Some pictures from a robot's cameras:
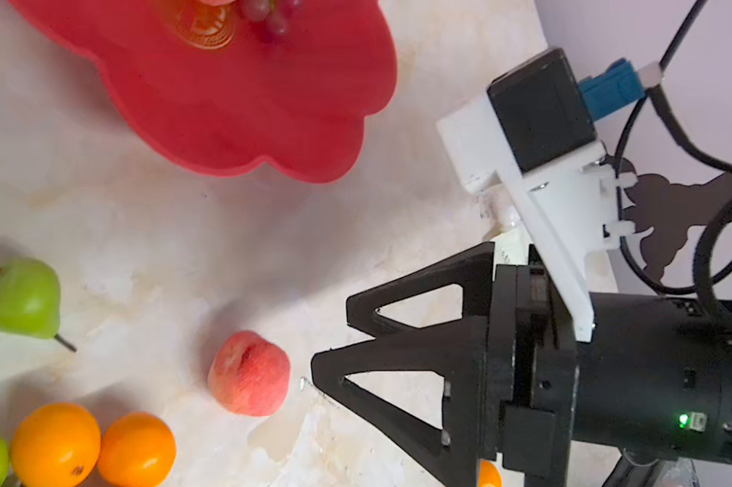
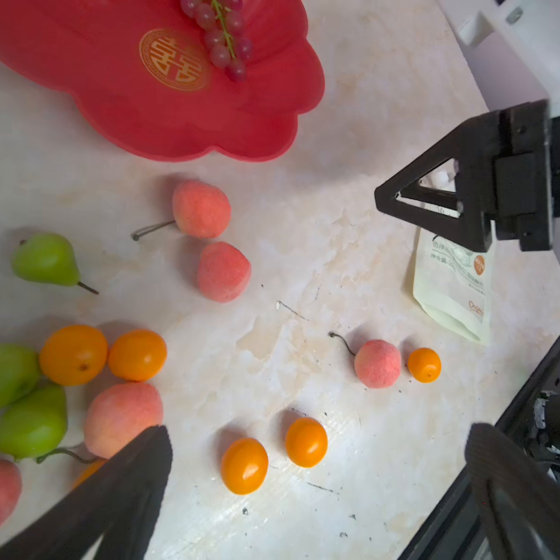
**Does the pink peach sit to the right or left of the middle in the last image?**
right

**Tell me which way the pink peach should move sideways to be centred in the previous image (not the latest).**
right

